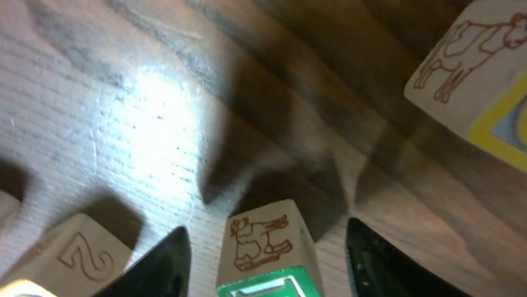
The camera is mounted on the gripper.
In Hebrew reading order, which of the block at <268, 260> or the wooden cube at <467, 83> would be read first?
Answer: the wooden cube
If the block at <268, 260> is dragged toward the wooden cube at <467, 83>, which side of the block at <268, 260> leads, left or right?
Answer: right
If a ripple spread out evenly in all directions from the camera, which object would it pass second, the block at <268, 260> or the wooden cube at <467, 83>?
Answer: the block
